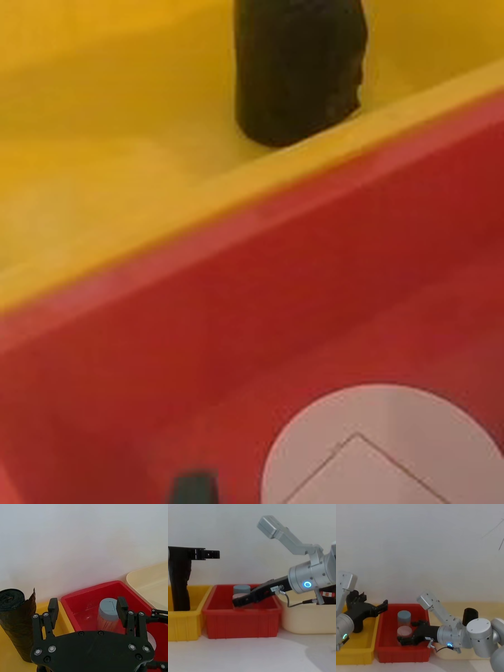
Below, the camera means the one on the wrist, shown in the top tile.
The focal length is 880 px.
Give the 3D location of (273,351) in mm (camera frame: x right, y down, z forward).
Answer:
(7, 31, 271)

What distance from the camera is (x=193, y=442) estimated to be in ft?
0.860

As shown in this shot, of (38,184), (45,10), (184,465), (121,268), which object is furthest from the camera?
(45,10)

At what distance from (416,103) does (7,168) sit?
0.524ft

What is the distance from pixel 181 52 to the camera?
38.6 centimetres

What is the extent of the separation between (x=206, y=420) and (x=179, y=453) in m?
0.013

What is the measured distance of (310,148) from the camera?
25.0 centimetres

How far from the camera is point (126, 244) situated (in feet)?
0.737

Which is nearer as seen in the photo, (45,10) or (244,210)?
(244,210)

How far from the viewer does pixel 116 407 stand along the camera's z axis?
24.1 cm

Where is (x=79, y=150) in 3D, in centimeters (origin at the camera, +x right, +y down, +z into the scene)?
(-6.4, -3.8, 34.6)

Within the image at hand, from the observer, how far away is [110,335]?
222 millimetres

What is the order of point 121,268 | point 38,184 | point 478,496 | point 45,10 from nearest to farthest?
point 478,496
point 121,268
point 38,184
point 45,10

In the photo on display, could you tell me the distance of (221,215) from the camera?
0.761 feet

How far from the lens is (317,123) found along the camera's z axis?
0.336 m

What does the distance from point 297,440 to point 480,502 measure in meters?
0.038

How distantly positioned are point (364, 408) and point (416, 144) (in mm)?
101

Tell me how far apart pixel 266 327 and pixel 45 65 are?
0.582ft

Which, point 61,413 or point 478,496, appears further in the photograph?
point 61,413

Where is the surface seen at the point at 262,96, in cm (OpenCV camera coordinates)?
(0.4, -5.7, 33.0)

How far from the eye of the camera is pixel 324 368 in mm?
280

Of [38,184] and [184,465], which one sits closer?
[184,465]

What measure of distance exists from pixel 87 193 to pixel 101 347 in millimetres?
121
